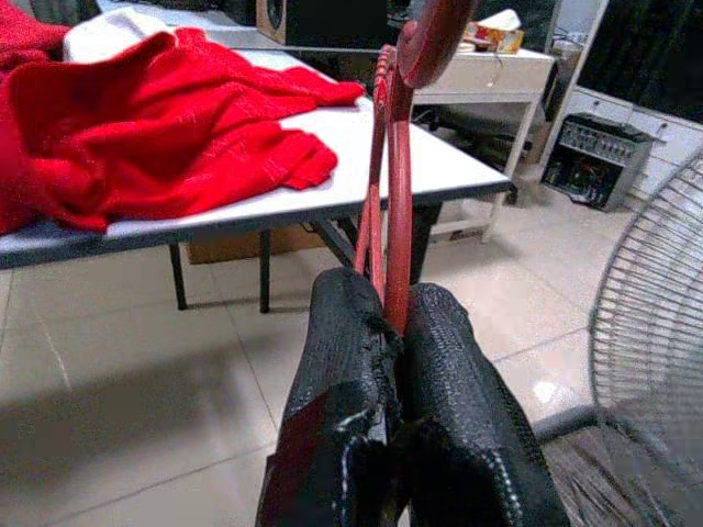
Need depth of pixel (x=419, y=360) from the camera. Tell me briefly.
Pixel (x=419, y=360) has a depth from the camera of 2.7in.
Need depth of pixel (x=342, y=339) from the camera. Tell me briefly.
Pixel (x=342, y=339) has a depth from the camera of 2.7in.
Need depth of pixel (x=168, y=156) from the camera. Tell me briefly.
Pixel (x=168, y=156) has a depth from the camera of 13.1in.
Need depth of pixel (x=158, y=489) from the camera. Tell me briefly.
Pixel (x=158, y=489) has a depth from the camera of 33.3in.
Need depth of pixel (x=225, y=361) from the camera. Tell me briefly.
Pixel (x=225, y=361) has a depth from the camera of 42.6in.
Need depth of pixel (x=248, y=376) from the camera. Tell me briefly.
Pixel (x=248, y=376) has a depth from the camera of 41.8in.
